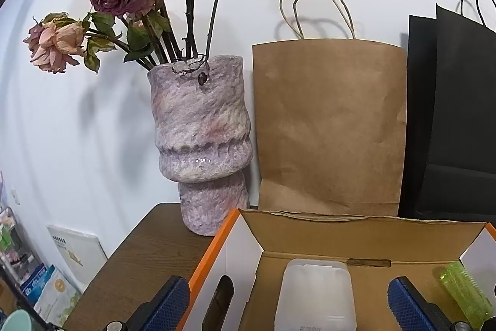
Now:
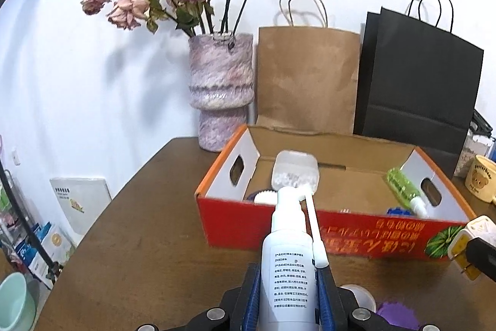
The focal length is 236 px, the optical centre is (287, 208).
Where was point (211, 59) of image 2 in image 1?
[175, 104]
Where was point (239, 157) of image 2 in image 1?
[223, 279]
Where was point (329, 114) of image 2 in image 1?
[366, 177]
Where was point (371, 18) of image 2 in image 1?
[417, 26]
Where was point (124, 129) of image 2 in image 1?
[106, 187]
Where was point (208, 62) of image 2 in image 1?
[171, 108]
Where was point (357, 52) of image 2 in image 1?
[404, 79]
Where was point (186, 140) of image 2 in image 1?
[171, 210]
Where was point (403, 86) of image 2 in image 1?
[474, 132]
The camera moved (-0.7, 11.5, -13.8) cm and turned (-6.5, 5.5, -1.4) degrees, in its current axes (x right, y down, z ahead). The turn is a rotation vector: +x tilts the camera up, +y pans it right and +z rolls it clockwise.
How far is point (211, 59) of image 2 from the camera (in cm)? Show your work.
Same point in image 1: (175, 104)
Lens distortion: too large to triangulate
Estimated depth: about 32.7 cm
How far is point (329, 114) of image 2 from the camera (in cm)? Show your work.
Same point in image 1: (366, 177)
Lens distortion: too large to triangulate
Estimated depth: about 43.4 cm
